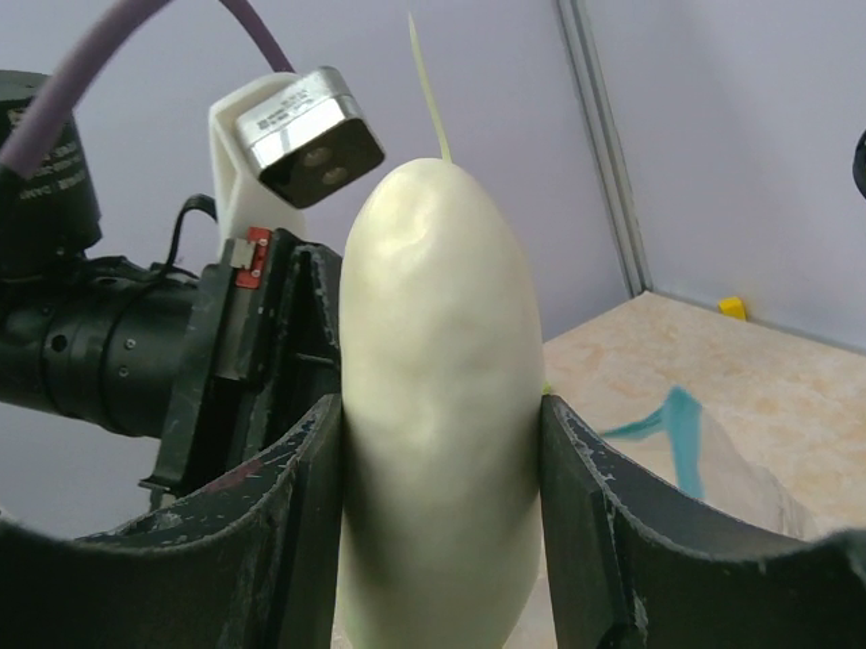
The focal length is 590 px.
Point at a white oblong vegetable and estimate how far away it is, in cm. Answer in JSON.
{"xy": [441, 344], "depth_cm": 11.9}
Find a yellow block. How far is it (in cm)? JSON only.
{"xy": [732, 310], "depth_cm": 74.3}
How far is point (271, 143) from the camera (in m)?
0.192
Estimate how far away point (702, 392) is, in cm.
60.5
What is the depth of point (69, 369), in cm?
19.6
